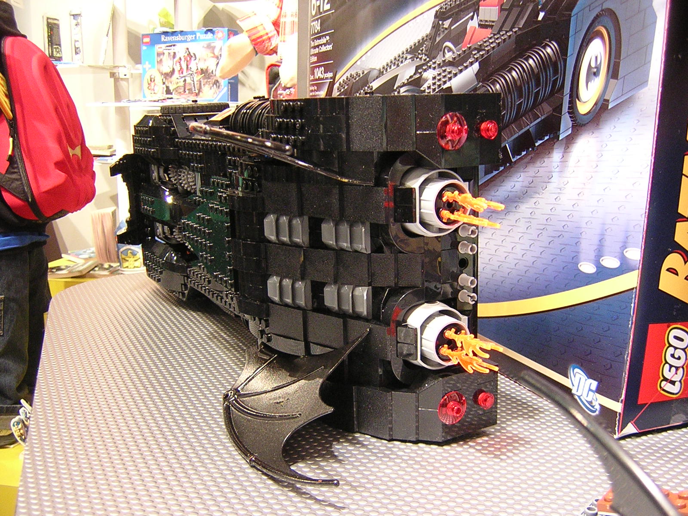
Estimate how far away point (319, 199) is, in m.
0.340
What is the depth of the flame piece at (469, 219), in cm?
30.2
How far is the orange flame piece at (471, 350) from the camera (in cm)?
31.7
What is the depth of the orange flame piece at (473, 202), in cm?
30.0
